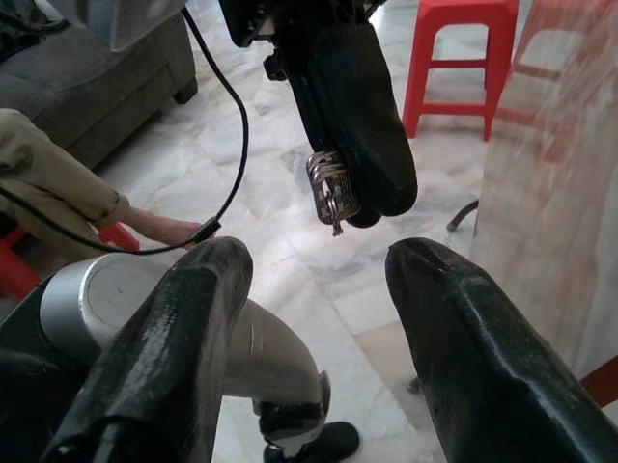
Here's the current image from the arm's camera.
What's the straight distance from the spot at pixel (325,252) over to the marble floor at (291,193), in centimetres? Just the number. 27.5
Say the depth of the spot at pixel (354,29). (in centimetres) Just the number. 13.1
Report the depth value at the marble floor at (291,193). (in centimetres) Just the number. 126.5
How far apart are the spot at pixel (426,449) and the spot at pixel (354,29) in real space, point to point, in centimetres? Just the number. 80.5
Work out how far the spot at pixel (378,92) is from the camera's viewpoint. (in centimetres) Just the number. 12.8
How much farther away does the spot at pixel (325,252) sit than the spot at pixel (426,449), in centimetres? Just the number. 35.5
